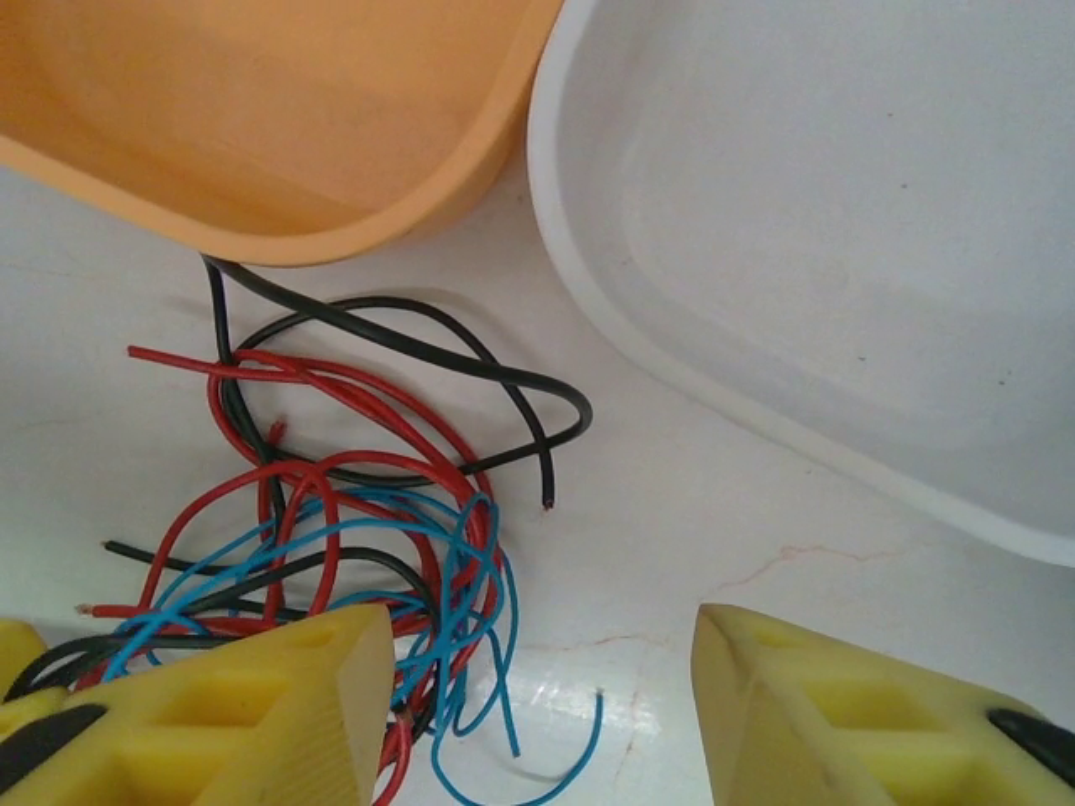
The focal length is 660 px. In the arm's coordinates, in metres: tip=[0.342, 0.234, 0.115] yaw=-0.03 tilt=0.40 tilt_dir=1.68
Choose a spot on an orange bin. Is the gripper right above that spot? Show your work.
Orange bin: at (274, 133)
Going straight down, the gripper lands at: (562, 493)
Offset right in the image ≈ -0.081 m
Offset up in the image ≈ 0.103 m
Image right, in the arm's axes = (cos(yaw), sin(yaw)) = (cos(-0.03), sin(-0.03)) = (1.000, -0.030)
Image up, in the arm's axes = (-sin(yaw), cos(yaw)) = (0.030, 1.000)
Move = offset right · image right + offset up · image up = -0.081 · (1.000, -0.030) + 0.103 · (0.030, 1.000) = (-0.078, 0.105) m
New position = tip + move = (0.342, 0.234) + (-0.078, 0.105) = (0.264, 0.339) m
Length of the move = √((-0.078)² + 0.105²) = 0.131 m
Lined up (within 0.02 m)? 0.131 ≥ 0.02, so no
